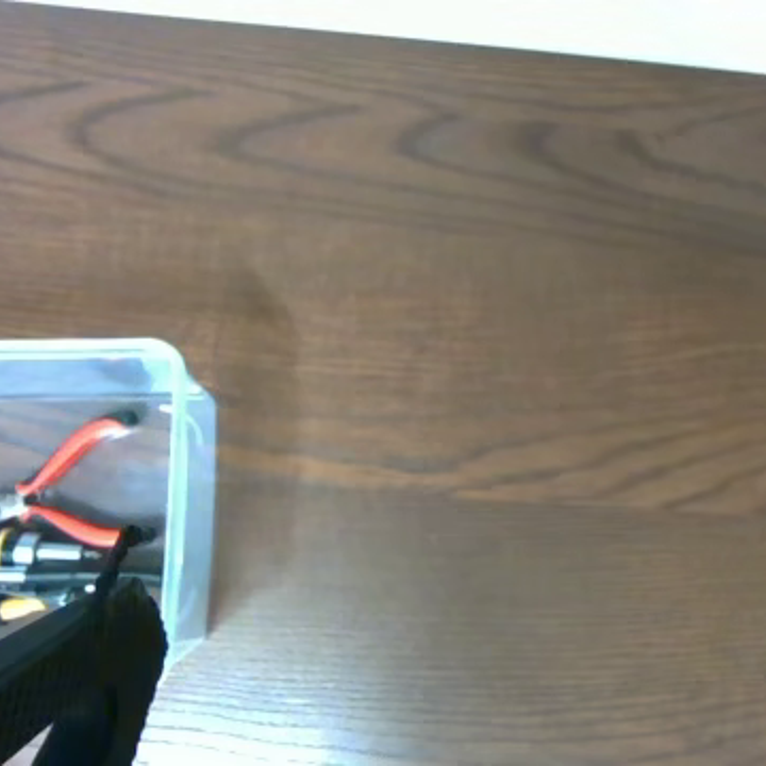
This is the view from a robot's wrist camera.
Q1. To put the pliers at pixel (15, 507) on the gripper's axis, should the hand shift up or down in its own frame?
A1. Down

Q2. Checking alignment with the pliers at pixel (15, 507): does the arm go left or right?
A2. Left

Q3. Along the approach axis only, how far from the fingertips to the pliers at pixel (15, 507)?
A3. 11.1 inches

